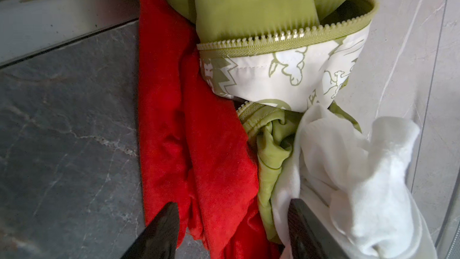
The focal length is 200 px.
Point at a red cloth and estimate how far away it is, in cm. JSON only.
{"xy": [198, 163], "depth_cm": 13.0}
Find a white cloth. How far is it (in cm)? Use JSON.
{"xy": [344, 172], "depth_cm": 9.9}
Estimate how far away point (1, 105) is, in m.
0.081
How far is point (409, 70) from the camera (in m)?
0.347
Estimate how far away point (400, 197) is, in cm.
9.0
